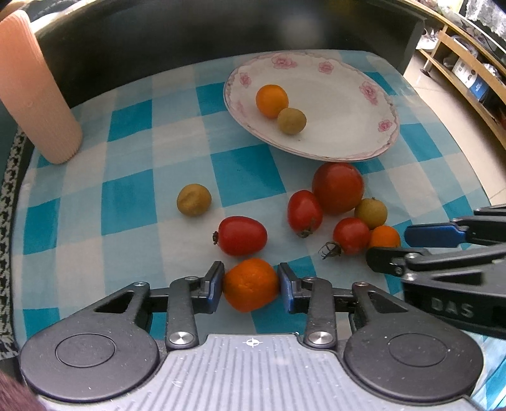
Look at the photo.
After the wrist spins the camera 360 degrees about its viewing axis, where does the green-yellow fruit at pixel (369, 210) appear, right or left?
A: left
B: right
B
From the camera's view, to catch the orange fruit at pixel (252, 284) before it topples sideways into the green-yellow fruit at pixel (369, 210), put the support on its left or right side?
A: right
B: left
A
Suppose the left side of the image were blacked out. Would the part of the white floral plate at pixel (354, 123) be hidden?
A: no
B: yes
A
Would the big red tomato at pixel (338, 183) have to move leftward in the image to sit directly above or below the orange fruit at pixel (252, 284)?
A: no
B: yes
B
